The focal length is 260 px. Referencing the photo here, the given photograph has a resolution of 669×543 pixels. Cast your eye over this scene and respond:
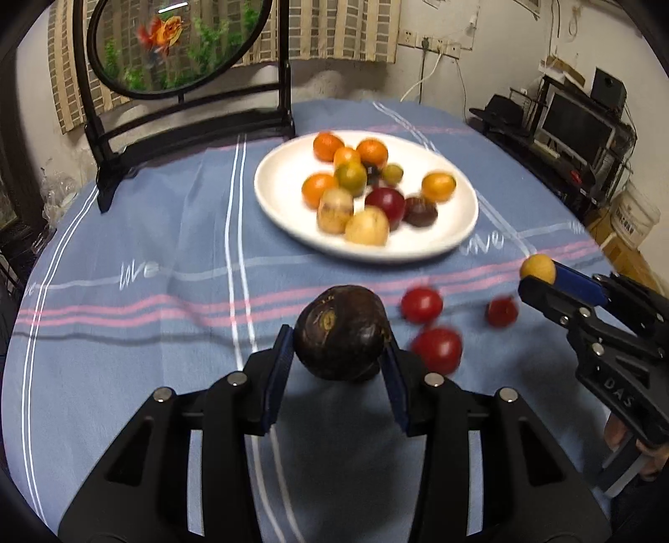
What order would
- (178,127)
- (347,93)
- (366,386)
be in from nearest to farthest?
1. (366,386)
2. (178,127)
3. (347,93)

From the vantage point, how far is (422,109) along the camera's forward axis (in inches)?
20.58

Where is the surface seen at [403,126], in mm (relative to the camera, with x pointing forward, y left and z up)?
(425, -131, 263)

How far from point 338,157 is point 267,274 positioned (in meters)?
0.178

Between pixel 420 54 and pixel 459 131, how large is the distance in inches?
29.70

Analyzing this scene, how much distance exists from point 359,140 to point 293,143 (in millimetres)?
100

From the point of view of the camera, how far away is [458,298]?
20.5 centimetres

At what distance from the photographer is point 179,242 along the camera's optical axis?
0.236m

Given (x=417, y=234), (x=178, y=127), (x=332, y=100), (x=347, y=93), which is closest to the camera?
(x=417, y=234)

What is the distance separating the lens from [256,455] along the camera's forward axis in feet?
0.411

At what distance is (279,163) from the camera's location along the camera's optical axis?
298 millimetres

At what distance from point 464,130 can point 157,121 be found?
1.108m

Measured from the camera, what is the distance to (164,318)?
0.170 meters

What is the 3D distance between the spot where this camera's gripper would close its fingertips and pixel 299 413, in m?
0.068

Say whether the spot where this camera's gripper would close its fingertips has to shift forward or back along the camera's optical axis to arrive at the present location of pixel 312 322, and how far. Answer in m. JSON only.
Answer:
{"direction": "back", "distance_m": 0.023}

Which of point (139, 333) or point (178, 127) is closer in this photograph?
point (139, 333)

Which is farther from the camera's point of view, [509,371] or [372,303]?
[509,371]

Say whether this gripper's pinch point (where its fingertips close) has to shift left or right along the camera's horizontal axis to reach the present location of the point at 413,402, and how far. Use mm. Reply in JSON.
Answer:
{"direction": "right", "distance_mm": 25}

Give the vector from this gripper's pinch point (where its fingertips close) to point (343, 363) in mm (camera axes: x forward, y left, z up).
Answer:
(-34, -4, -4)

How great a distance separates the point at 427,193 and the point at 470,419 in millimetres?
264

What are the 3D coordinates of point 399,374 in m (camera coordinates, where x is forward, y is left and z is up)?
(0.082, -0.023, -0.039)

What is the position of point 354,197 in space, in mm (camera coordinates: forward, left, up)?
(286, -23, 77)

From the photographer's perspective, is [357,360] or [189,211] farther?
[189,211]

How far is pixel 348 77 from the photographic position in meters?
0.861

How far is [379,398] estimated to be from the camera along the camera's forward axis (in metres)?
0.156

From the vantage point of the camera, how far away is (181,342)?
0.164 metres

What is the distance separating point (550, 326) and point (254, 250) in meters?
0.303
